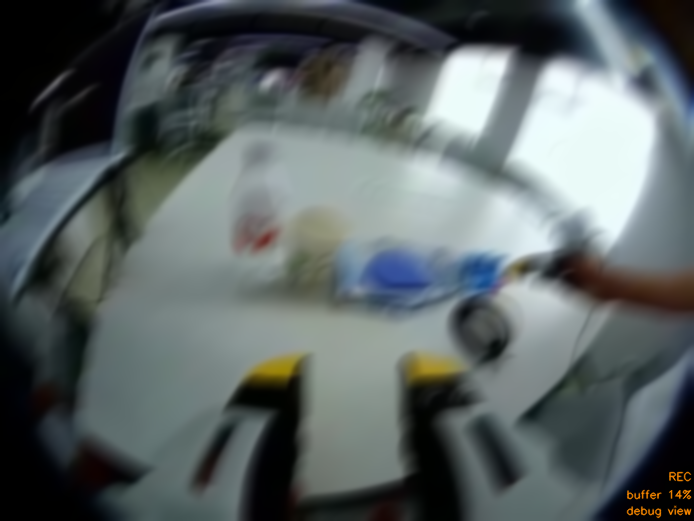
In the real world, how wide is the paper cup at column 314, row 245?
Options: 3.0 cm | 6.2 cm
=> 6.2 cm
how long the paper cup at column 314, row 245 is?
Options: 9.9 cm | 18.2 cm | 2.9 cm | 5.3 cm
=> 9.9 cm
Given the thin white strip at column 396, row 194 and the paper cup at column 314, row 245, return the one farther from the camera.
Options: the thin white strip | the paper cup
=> the thin white strip
